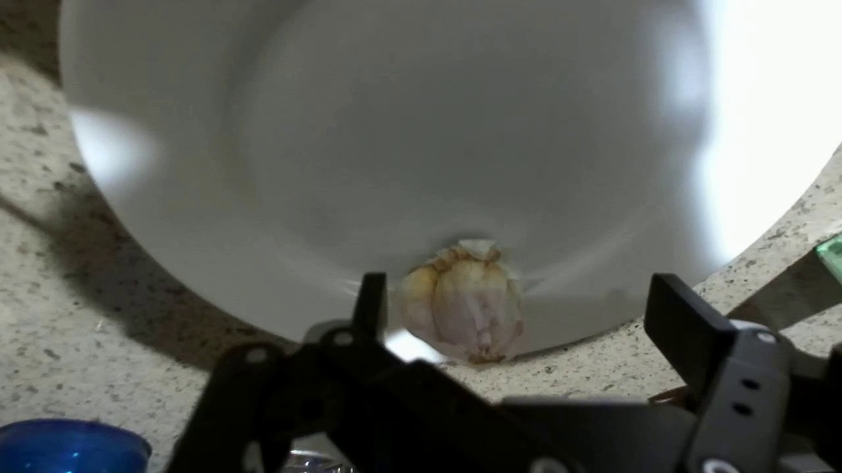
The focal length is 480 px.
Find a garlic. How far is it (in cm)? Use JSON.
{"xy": [467, 309], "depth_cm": 17.9}
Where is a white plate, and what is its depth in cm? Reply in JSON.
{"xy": [460, 132], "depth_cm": 15.1}
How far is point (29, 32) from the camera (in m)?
0.12
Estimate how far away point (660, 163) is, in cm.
16.5
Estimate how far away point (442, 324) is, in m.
0.18
